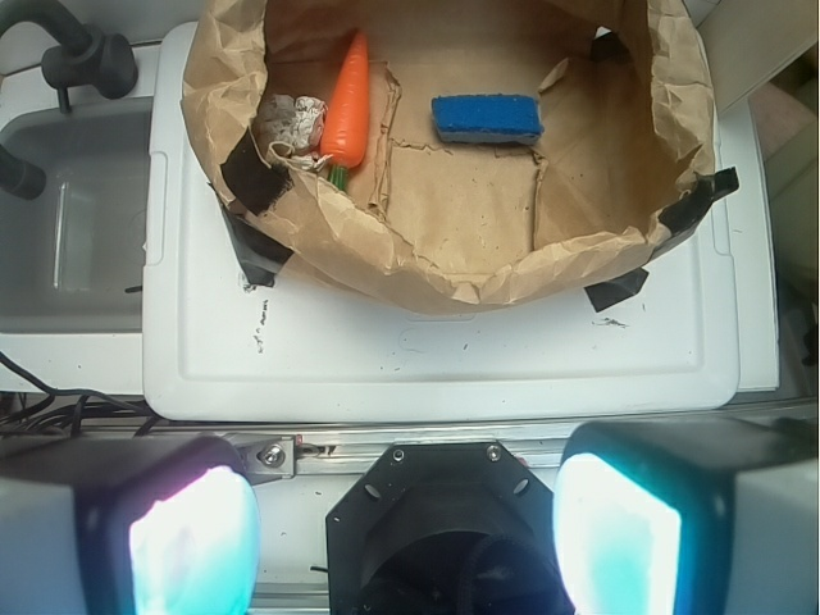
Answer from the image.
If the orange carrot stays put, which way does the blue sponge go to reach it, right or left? Left.
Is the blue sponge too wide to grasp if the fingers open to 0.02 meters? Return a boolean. True
